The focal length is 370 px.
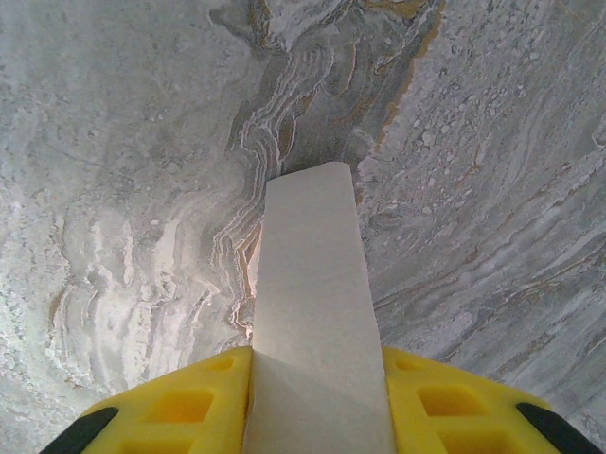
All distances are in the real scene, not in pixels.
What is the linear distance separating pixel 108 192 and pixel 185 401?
82 millimetres

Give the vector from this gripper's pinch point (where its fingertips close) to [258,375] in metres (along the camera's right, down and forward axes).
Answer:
(-0.012, -0.003, -0.013)

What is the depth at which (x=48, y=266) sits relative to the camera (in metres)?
0.14

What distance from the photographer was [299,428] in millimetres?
69

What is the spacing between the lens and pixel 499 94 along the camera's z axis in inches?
5.45

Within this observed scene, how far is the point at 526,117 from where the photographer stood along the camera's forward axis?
0.491 feet

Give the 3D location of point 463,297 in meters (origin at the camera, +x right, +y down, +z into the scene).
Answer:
(0.097, 0.043, 0.230)

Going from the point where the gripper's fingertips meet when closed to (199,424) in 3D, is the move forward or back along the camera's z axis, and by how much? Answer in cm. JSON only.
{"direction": "back", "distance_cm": 3.4}

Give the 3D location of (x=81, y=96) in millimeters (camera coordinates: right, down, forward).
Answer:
(-63, -37, 103)

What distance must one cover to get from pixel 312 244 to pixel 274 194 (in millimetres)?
30

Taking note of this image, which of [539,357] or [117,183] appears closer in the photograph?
[117,183]

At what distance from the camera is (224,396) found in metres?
0.07

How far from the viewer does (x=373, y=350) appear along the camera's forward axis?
0.255 feet

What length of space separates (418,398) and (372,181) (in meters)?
0.10

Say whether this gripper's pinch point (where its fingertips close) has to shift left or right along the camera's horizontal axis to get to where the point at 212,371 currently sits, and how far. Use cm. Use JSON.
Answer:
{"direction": "left", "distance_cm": 2.1}

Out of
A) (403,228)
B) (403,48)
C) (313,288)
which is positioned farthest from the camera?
(403,228)

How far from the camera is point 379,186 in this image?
15.3 cm

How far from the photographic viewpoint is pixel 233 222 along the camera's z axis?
146 mm

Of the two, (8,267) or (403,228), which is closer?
(8,267)

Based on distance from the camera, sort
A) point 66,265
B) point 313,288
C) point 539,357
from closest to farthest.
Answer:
point 313,288 → point 66,265 → point 539,357

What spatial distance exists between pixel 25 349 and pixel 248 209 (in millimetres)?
119

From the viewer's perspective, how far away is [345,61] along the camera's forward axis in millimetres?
116

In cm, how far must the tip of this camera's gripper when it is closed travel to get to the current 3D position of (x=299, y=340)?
1.5

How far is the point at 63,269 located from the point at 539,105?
0.20m

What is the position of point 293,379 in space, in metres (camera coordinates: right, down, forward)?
(-0.003, 0.031, 0.076)

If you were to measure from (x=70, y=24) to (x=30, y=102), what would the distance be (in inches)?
0.99

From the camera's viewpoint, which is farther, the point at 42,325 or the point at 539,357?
the point at 539,357
